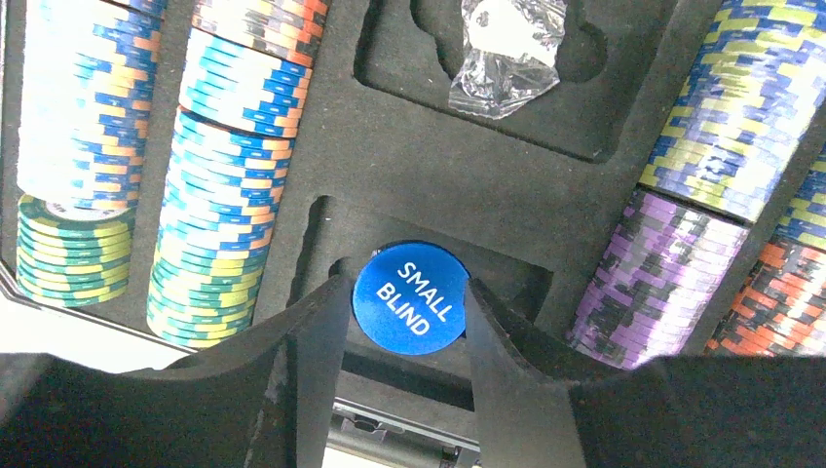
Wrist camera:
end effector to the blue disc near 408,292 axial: 0.009 m
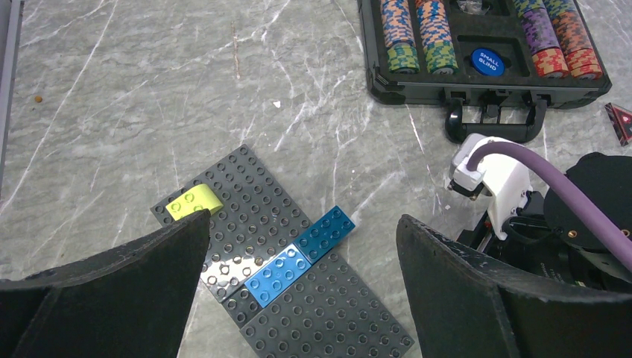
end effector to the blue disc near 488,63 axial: 0.327 m
